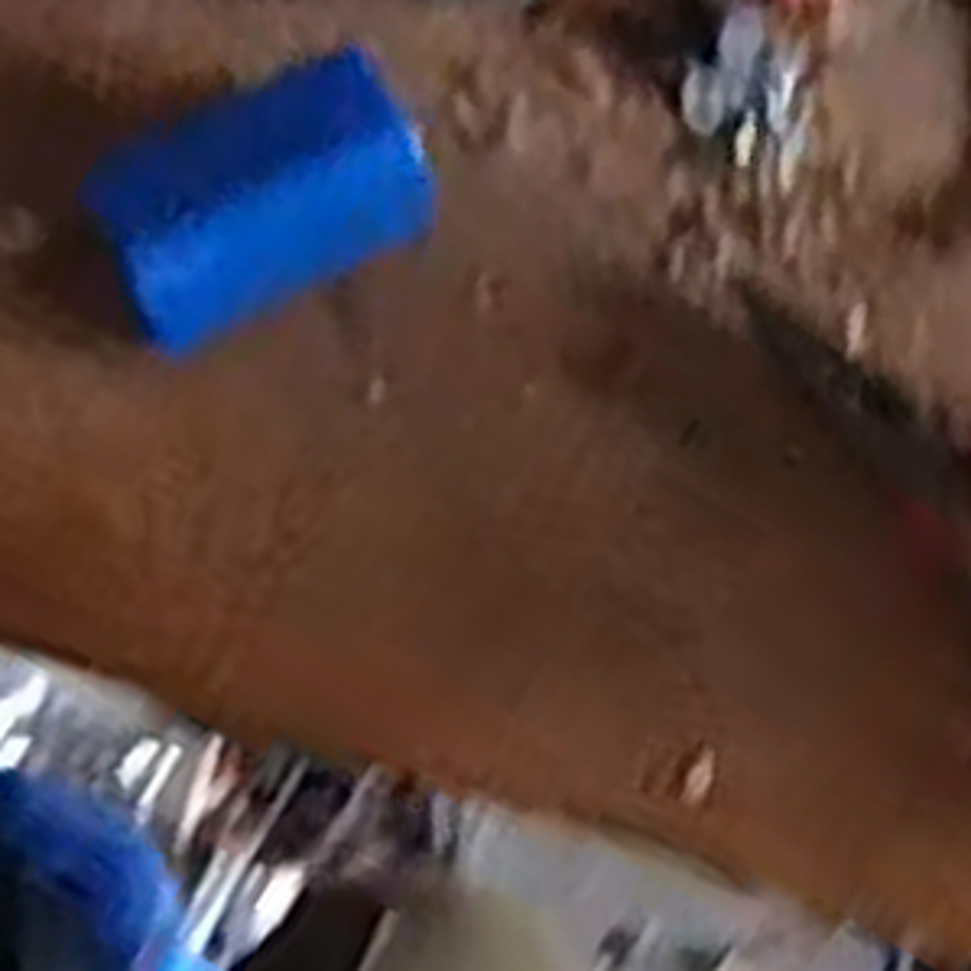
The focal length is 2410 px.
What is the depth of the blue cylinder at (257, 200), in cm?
52.2
